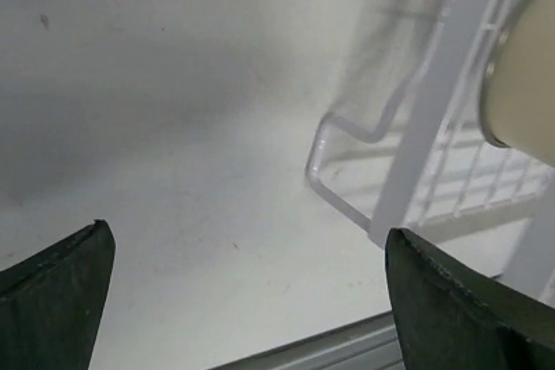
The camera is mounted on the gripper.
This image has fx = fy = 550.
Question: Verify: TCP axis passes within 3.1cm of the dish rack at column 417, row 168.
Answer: No

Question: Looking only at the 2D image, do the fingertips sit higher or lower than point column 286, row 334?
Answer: Higher

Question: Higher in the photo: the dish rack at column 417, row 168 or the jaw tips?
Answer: The dish rack at column 417, row 168

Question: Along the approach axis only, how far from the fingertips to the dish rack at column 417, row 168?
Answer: 0.042m

